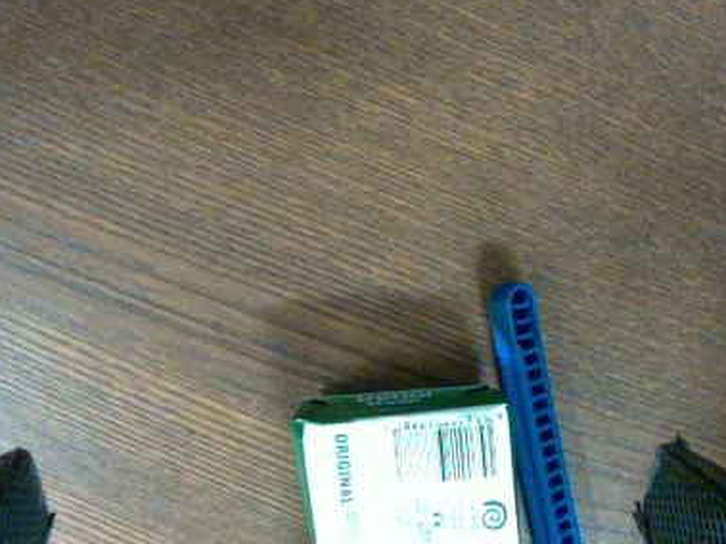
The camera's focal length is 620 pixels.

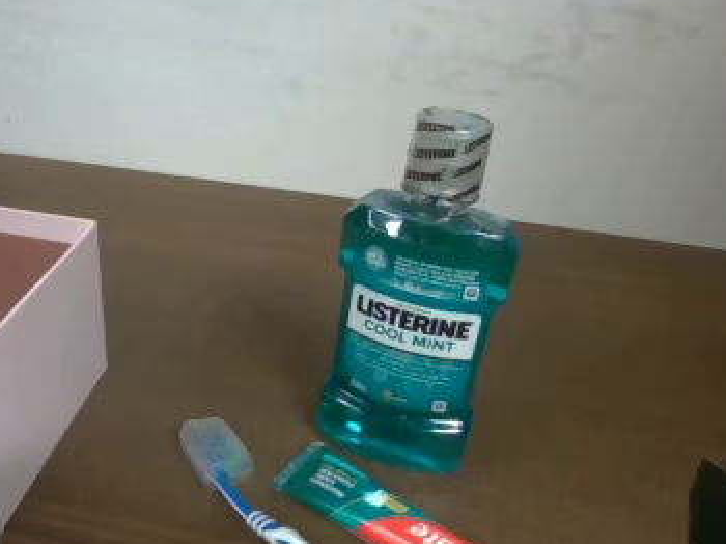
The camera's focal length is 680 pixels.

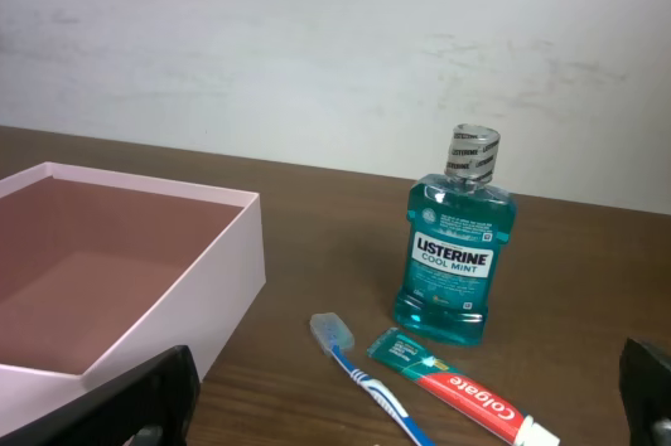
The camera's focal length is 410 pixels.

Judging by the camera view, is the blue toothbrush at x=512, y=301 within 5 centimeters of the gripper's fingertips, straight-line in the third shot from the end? No
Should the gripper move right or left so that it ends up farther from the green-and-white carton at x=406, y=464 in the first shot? left
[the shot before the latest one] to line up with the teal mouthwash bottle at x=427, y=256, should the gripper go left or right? right
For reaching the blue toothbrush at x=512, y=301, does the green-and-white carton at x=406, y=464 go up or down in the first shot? up
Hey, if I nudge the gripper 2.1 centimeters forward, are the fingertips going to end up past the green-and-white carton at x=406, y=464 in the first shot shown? No
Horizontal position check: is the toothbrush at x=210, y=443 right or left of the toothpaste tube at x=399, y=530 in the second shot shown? left
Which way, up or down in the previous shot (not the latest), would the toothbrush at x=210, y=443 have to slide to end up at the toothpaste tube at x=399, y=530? down
